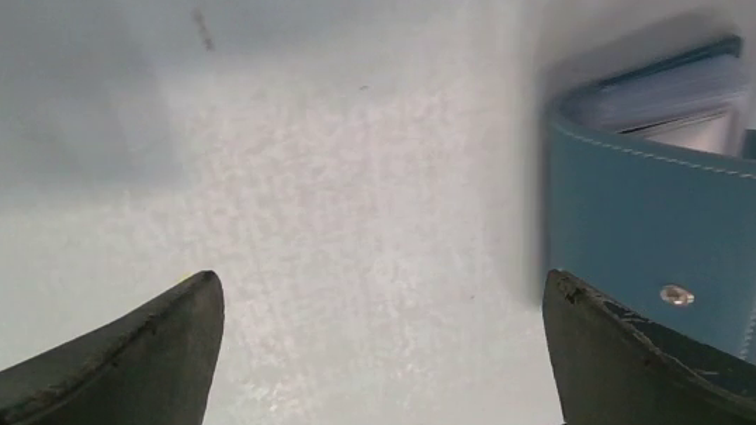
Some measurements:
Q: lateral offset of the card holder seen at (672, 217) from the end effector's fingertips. 0.084 metres to the right.
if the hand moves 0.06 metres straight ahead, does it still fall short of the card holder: No.
